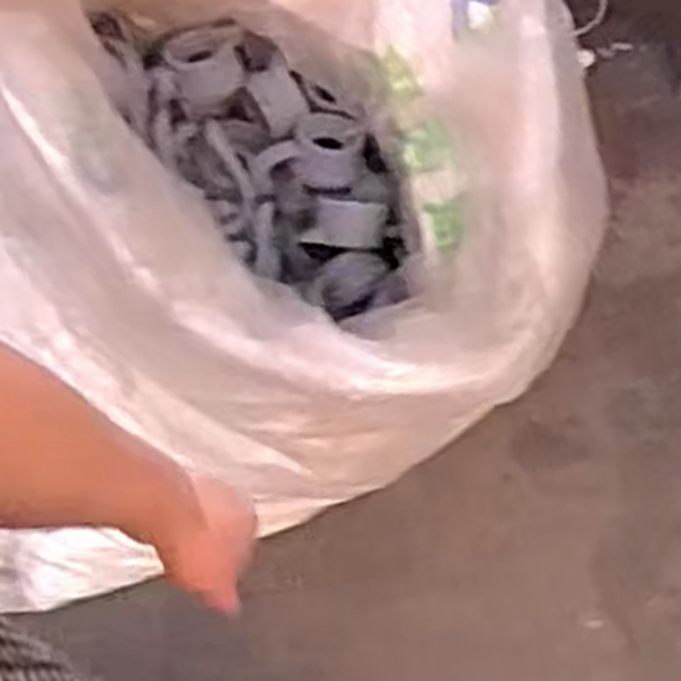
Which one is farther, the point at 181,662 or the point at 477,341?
the point at 181,662

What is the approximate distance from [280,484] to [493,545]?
0.333m

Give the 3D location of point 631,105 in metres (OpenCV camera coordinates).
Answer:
(0.445, -0.358, 1.867)

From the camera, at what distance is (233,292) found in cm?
112.7

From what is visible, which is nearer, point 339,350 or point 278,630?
point 339,350

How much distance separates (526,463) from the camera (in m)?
1.564

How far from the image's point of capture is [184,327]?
1106mm

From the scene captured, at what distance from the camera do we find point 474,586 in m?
1.484

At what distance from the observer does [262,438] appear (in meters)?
1.209

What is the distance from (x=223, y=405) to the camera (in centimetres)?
116.7

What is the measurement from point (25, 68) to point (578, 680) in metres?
0.885

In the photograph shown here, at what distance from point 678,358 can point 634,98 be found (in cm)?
48.5

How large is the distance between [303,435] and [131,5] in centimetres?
63.7

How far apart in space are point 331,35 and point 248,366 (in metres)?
0.613

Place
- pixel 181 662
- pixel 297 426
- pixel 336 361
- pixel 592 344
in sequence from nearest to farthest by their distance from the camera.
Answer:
1. pixel 336 361
2. pixel 297 426
3. pixel 181 662
4. pixel 592 344

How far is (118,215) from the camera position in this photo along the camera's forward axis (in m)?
1.156

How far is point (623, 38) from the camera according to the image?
195.1 cm

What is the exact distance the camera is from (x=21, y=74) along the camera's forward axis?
1157mm

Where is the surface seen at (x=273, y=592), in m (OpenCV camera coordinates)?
(-0.074, 0.285, 1.458)

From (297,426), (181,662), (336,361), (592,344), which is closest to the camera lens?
(336,361)

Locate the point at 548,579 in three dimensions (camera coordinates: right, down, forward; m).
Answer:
(0.245, 0.281, 1.484)

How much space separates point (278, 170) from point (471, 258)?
0.318m

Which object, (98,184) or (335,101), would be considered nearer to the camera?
(98,184)
